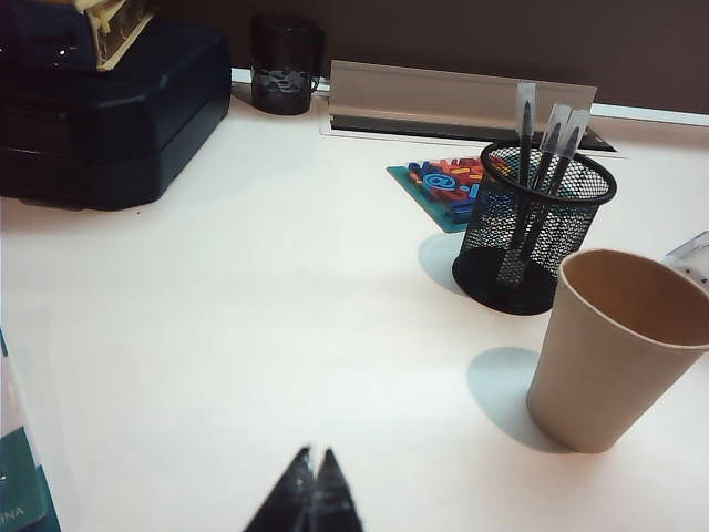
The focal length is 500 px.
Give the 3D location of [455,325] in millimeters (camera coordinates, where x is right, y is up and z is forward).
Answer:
(64, -40, 349)

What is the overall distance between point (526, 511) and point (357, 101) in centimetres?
55.2

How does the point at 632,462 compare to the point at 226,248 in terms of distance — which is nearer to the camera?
the point at 632,462

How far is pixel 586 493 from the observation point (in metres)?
0.257

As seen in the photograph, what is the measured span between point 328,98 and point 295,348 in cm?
47.1

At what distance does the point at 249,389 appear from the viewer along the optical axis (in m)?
0.283

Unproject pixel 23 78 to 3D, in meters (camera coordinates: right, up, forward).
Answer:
(-0.253, 0.141, 0.375)

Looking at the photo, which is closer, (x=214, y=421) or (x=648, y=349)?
(x=648, y=349)

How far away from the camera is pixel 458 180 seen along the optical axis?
0.508 m

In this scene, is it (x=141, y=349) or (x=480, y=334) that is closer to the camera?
(x=141, y=349)

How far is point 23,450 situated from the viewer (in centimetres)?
22.1

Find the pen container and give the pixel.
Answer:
(532, 227)

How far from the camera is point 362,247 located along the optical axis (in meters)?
0.411

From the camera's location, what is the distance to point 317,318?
0.337 m

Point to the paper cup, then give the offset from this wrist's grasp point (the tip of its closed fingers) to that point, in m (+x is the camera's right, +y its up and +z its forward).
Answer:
(614,349), offset (0.122, 0.001, 0.132)

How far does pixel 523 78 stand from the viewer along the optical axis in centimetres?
71.5

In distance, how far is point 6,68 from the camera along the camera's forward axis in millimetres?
383

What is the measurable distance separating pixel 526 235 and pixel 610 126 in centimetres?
51.9
